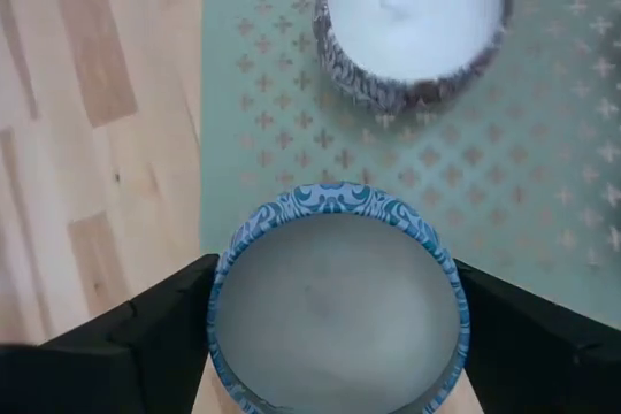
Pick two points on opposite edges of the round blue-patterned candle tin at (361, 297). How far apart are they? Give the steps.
Physical span ≈ 5.7 cm
Endpoints: (211, 297), (465, 297)
Span in the image = 465 − 211 = 254 px
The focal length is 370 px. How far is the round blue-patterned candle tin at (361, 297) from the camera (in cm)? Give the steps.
Depth = focal length × physical span / span in the image = 370 × 5.7 / 254 = 8.3 cm
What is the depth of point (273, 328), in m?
0.089
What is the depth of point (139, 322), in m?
0.065
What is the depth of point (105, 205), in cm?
31.9
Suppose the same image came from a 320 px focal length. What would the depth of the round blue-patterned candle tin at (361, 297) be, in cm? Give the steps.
Depth = focal length × physical span / span in the image = 320 × 5.7 / 254 = 7.2 cm
